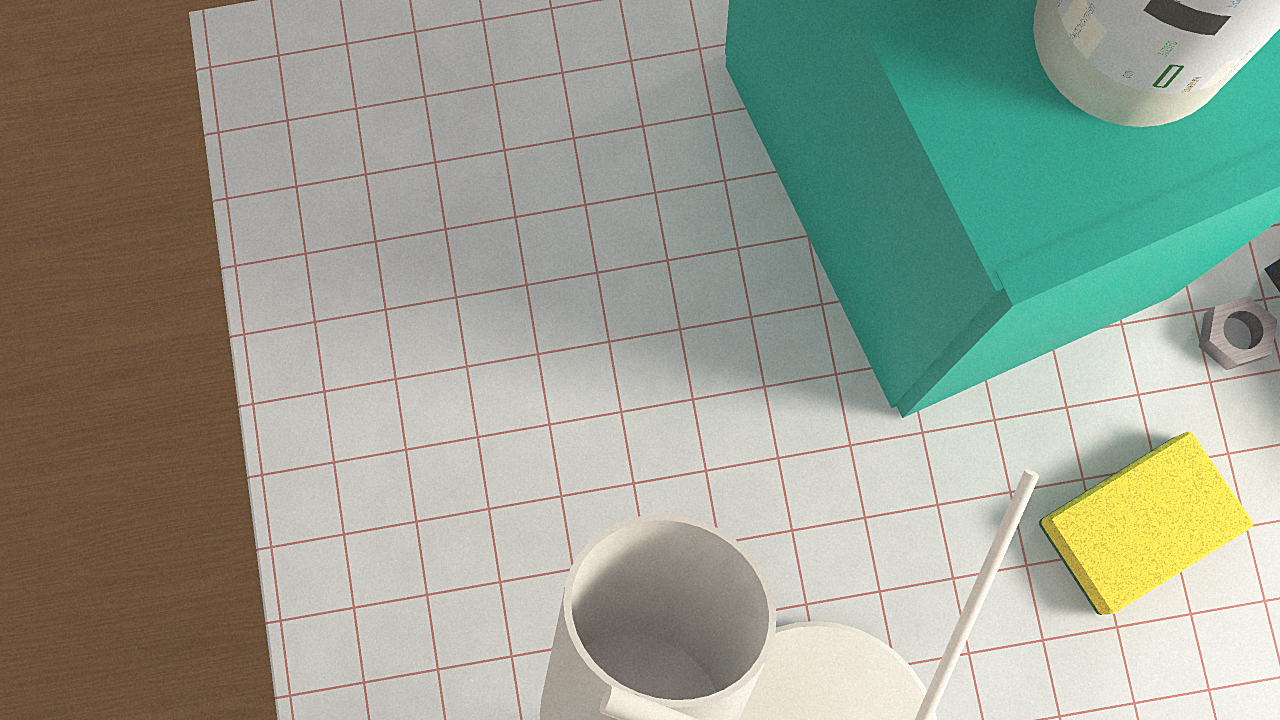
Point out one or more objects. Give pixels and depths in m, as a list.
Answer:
- sponge [1145, 524]: 0.914 m

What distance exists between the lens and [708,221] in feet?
3.23

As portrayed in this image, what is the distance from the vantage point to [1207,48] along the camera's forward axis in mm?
568

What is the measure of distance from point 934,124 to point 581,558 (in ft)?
0.79

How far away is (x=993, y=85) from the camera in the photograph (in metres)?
0.66

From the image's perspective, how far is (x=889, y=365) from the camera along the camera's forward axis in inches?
35.80

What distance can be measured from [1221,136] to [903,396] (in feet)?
0.99

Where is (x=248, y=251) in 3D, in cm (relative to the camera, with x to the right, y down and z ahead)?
(-25.4, -7.0, 98.7)

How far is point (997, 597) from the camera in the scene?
3.068 feet

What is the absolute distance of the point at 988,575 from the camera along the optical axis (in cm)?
57.2

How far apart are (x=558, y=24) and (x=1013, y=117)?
0.43 metres

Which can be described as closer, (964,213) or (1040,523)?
(964,213)

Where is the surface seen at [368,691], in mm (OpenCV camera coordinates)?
(-166, 203, 934)

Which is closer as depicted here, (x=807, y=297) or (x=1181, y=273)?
(x=1181, y=273)

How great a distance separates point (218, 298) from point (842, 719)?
4.104 feet

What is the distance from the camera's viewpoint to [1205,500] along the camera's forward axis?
36.04 inches

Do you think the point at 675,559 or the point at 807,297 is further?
the point at 807,297

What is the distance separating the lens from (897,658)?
917mm
